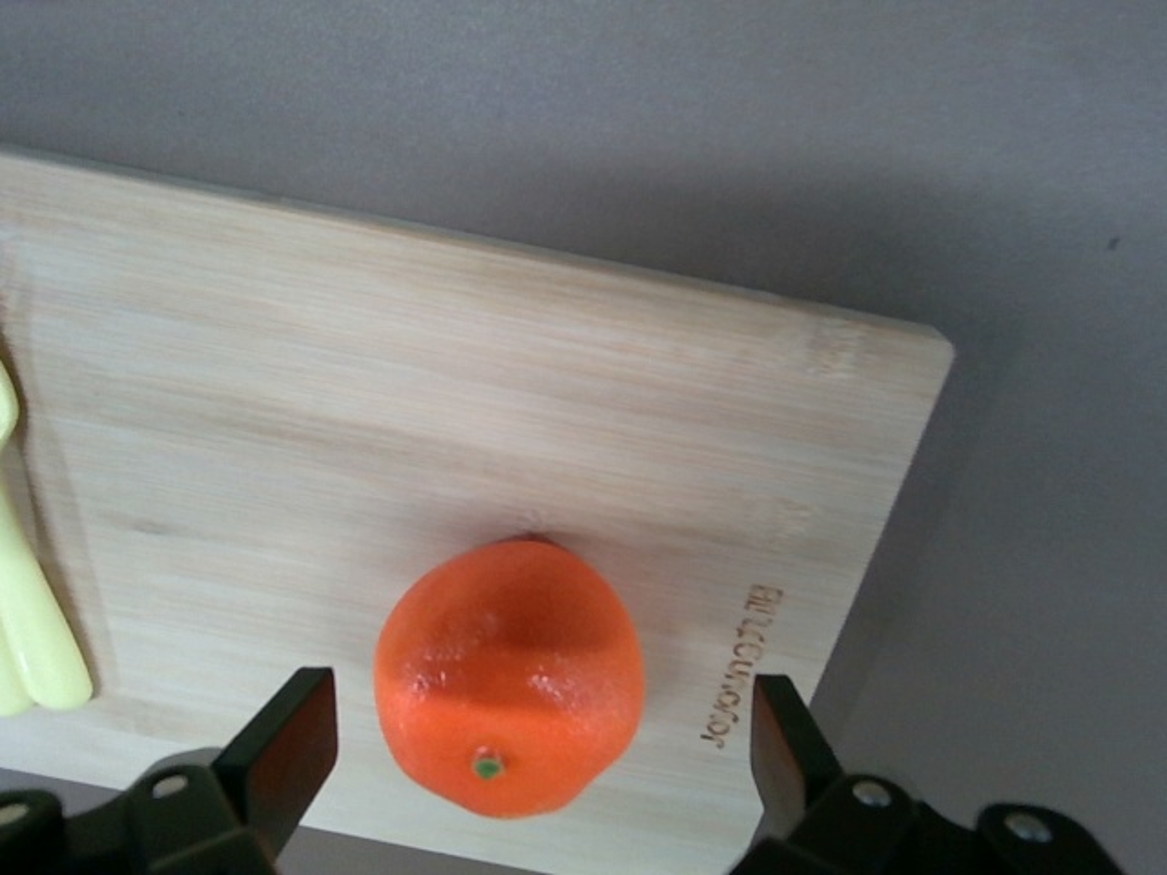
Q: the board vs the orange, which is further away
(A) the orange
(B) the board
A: B
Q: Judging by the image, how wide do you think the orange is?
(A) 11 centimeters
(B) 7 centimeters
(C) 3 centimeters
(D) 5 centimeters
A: B
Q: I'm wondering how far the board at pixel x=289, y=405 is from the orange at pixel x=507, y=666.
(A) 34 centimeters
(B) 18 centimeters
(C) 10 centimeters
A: C
